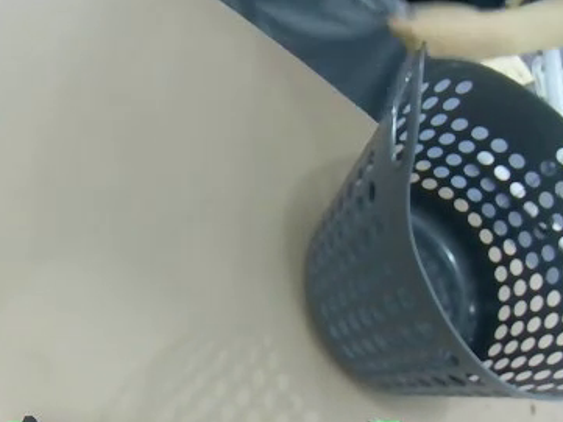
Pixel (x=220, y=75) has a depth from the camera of 22.1 in.
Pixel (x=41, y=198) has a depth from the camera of 17.6 in.
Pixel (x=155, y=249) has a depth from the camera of 18.3 in.
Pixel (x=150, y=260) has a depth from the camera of 18.1 in.
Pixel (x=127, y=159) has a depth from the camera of 19.3 in.
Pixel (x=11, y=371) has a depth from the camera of 15.1 in.
